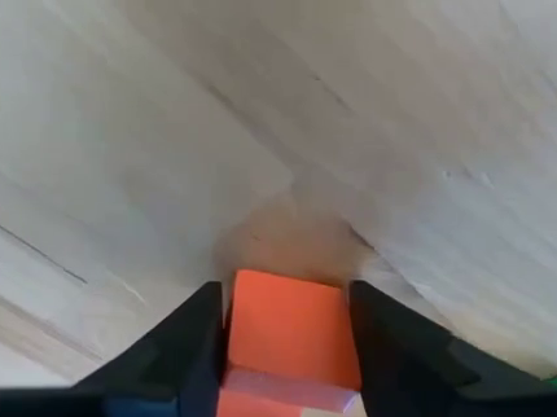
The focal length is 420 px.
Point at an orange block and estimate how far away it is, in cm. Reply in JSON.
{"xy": [292, 351], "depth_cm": 9.1}
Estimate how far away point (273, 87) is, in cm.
8.0
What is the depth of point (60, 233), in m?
0.110
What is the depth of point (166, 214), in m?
0.102
